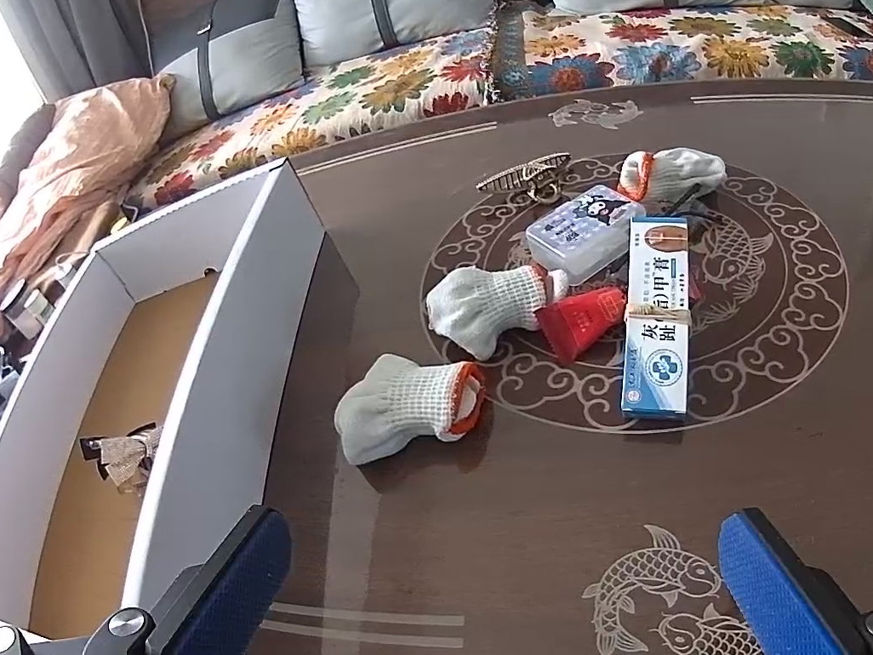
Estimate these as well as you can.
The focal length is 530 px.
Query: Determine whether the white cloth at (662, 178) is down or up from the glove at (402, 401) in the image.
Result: Up
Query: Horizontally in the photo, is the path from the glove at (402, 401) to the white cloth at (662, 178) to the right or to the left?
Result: Right
